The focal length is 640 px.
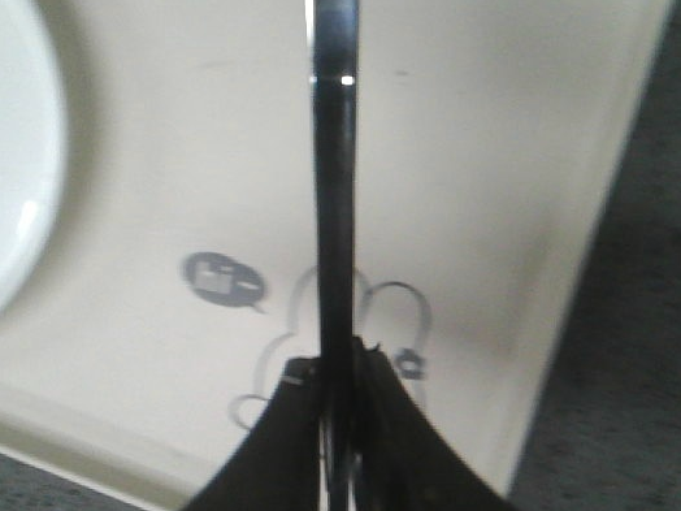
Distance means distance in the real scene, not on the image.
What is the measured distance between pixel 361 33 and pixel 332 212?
0.516 ft

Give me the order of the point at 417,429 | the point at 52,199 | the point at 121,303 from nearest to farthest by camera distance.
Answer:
1. the point at 417,429
2. the point at 52,199
3. the point at 121,303

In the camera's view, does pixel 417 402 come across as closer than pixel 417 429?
No

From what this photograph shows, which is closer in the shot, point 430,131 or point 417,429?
point 417,429

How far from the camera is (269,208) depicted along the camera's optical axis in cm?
23.1

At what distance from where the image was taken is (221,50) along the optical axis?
0.738 feet

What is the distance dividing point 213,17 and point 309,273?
0.097 meters

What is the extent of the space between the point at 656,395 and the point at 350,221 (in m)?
0.190

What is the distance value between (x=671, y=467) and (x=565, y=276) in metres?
0.077

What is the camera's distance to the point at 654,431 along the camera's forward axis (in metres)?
0.232

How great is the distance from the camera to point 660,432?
0.761ft

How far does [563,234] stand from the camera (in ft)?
0.732

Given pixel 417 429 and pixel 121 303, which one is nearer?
pixel 417 429

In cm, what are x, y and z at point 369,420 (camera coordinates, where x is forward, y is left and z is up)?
(9.1, -0.4, -2.3)

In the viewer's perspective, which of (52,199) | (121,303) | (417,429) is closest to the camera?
(417,429)

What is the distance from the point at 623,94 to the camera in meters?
0.218

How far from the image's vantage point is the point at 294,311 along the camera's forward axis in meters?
0.234

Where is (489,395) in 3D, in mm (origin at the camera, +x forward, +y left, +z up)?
(233, -53, -50)

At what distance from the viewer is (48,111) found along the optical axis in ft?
0.702

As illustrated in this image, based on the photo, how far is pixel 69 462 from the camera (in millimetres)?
245

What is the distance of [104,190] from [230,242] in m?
0.050

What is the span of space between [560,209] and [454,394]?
0.075 metres

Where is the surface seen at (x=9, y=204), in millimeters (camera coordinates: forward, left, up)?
(226, 118, 18)
